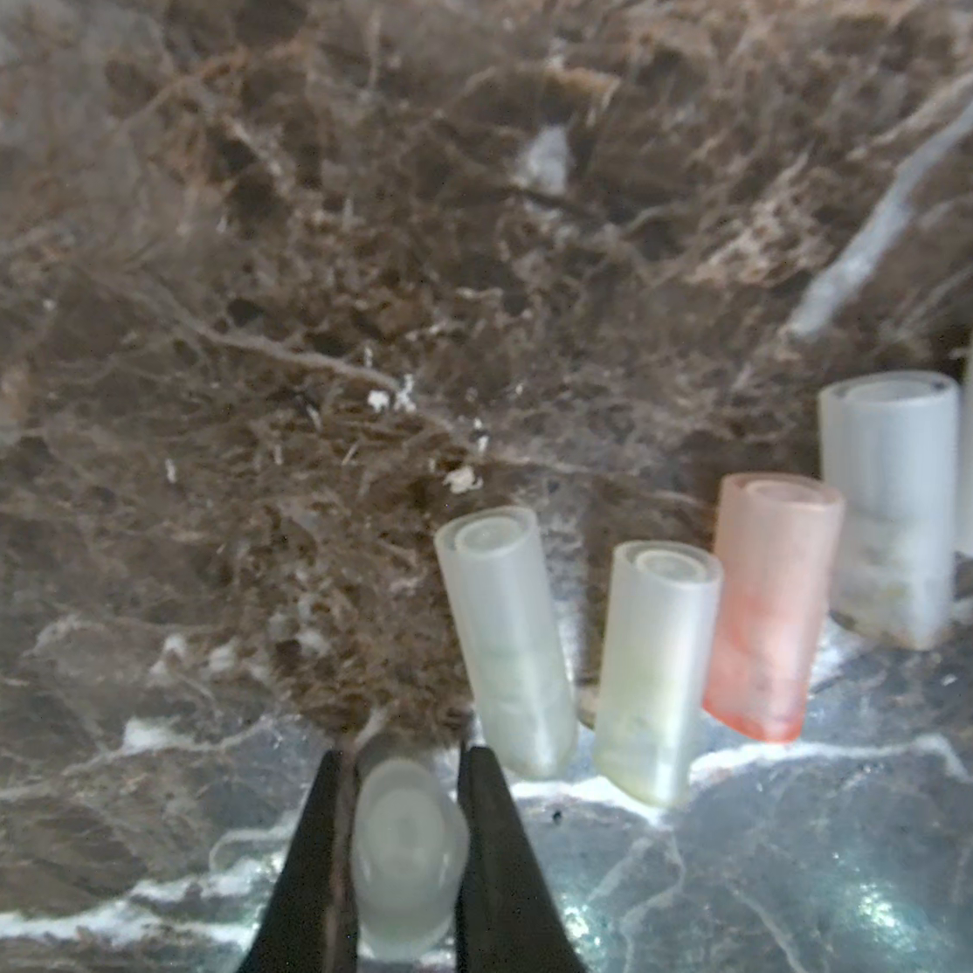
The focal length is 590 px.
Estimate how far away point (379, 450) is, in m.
0.089
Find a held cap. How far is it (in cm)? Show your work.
Position in the image: (405, 860)
Edge pixels: (354, 854), (465, 863)
Size in the image = sqrt((465 - 354)**2 + (863 - 854)**2) = 111 px
True size ~ 1.3 cm
Depth = focal length * true size / size in the image = 590 * 1.3 / 111 = 6.9 cm
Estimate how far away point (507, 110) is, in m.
0.078
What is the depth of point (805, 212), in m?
0.083
